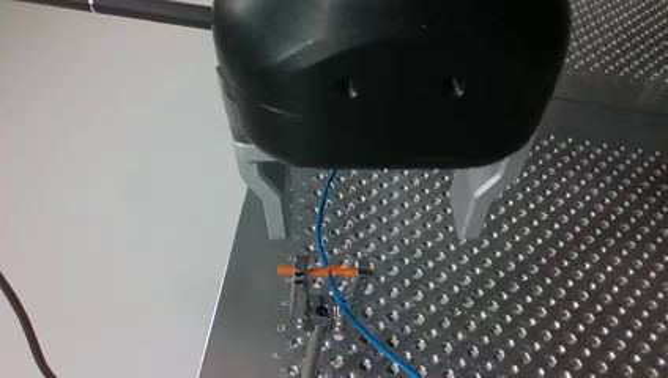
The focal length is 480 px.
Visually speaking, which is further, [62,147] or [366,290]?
[62,147]

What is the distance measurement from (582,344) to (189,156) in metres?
0.377

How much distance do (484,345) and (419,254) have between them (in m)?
0.088

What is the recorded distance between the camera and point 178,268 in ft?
1.245

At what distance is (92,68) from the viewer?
1.760 feet

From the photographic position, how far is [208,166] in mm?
456

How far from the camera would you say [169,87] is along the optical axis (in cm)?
53.1

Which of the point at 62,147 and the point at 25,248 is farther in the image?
the point at 62,147

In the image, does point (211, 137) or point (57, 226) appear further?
point (211, 137)

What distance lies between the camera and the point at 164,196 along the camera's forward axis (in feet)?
1.399

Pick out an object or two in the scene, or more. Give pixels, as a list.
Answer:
- orange clip (322,270)
- cable (336,292)

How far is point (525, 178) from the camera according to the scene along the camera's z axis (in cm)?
47.4

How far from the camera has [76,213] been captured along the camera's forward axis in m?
0.403

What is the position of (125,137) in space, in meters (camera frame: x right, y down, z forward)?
(-0.210, -0.065, 0.471)

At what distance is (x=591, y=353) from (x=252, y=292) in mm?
263

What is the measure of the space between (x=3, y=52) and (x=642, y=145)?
2.349ft

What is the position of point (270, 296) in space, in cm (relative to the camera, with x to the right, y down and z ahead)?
(-5.3, 7.1, 36.5)

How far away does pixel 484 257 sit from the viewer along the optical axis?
410 millimetres
